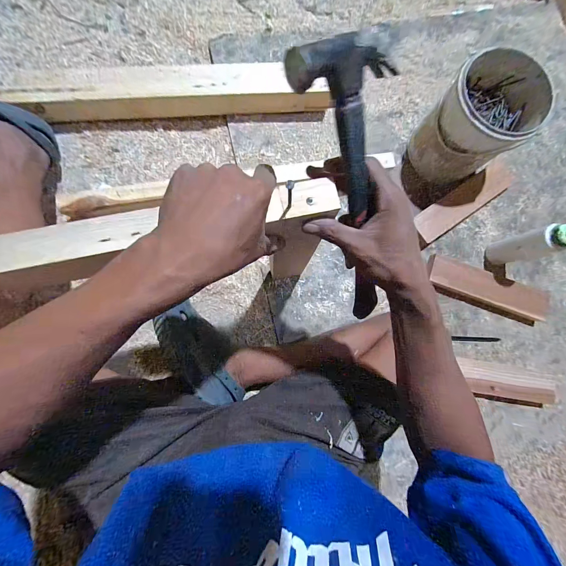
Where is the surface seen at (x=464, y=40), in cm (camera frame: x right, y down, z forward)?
(48.5, -64.9, 71.7)

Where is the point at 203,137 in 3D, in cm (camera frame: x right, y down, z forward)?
(-18.5, -34.0, 62.7)

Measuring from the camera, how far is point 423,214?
0.627m

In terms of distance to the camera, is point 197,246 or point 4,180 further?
point 4,180

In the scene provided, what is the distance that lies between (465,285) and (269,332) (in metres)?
0.469

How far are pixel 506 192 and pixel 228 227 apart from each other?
77.4 centimetres

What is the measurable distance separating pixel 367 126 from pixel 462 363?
24.04 inches

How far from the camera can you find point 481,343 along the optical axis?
625 mm

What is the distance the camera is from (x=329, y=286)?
0.608 meters

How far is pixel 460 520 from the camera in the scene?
24.9 centimetres

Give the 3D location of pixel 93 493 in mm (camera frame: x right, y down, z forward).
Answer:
(-239, 265, 337)

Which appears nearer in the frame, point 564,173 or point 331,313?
point 331,313

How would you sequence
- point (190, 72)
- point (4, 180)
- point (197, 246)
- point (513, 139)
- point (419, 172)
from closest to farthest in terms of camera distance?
1. point (197, 246)
2. point (4, 180)
3. point (513, 139)
4. point (190, 72)
5. point (419, 172)

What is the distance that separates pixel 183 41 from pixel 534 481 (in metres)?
1.311

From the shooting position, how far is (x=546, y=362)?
62.5cm

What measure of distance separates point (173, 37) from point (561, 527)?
1.448 metres

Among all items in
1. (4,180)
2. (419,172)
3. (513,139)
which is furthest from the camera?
(419,172)

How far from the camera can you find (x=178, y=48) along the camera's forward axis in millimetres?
646

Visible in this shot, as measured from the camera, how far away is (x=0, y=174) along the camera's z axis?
446 millimetres

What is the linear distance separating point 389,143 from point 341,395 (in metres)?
0.590

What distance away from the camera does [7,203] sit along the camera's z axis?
451 millimetres

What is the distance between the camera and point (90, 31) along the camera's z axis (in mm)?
623

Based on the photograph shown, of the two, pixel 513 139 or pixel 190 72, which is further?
pixel 190 72
